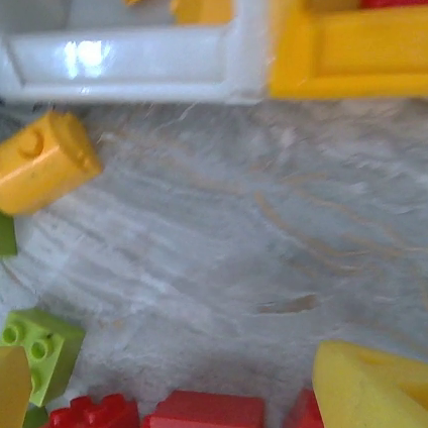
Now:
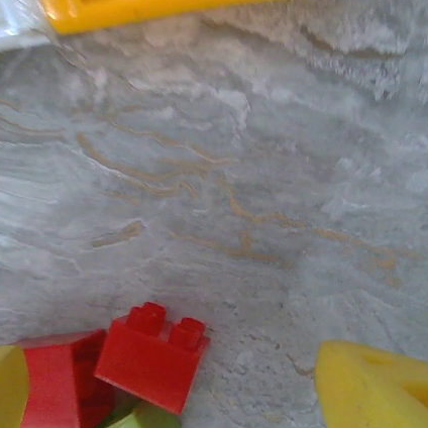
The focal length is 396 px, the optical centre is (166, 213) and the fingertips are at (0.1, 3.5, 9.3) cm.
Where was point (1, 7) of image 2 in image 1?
[224, 68]
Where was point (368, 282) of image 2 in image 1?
out of view
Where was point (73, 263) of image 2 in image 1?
[235, 325]
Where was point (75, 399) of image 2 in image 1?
out of view
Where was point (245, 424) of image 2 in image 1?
out of view
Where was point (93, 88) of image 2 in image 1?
[277, 147]
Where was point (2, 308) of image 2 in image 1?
[153, 354]
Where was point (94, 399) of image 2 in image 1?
out of view
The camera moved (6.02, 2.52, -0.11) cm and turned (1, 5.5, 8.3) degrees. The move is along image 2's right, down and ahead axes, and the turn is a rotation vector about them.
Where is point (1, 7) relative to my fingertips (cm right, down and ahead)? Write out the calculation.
Same point in image 1: (224, 68)
Lens distortion: small
Corrected for the turn = (224, 68) rotated by (-1, -5.5, -8.3) degrees = (165, 73)
Disparity in x = 165 - 1 = 164 px
Pixels from centre = 165 - 166 = -1 px
Depth = (focal length * move right - pixels from centre * move ahead) / disparity = (396 * 6.02 - (-1) * (-0.11)) / 164 = (2383.92 - 0.11) / 164 = 2383.81 / 164 = 14.5 cm
Right of the camera = (x - centre x) * depth / focal length = (1 - 166) * 14.5 / 396 = -6.0 cm
Down from the camera = (y - centre y) * depth / focal length = (7 - 213) * 14.5 / 396 = -7.5 cm
From the fingertips = (right, down, depth) - fingertips = (-6.0, -7.5, 14.5) - (0.1, 3.5, 9.3) = (-6.1, -11.0, 5.2) cm
Between the fingers? no
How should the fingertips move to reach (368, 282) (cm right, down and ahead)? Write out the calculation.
Same point in image 1: out of view, so can't triangulate
Estimated depth ≈ 14.3 cm
Right of the camera = (x - centre x) * depth / focal length = (368 - 166) * 14.3 / 396 = 7.3 cm
Down from the camera = (y - centre y) * depth / focal length = (282 - 213) * 14.3 / 396 = 2.5 cm
From the fingertips = (right, down, depth) - fingertips = (7.3, 2.5, 14.3) - (0.1, 3.5, 9.3) = (7.2, -1.0, 5.0) cm
Between the fingers? no
